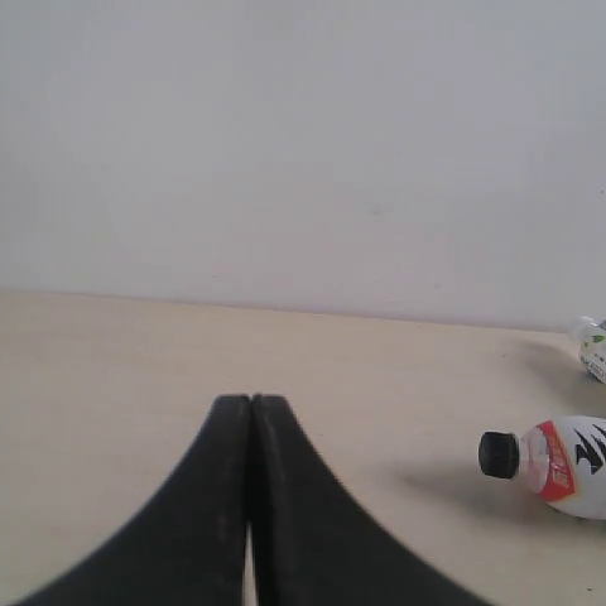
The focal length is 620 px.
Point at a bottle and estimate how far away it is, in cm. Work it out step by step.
Pixel: (590, 466)
Edges: (567, 417), (567, 513)
Size in the image = 513 - 417 = 96 px
Actual size ≈ 6.1 cm
Distance = focal length * actual size / size in the image = 620 * 6.1 / 96 = 39.4 cm
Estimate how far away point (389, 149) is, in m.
0.63
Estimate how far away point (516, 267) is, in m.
0.69
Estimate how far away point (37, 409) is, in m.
0.51
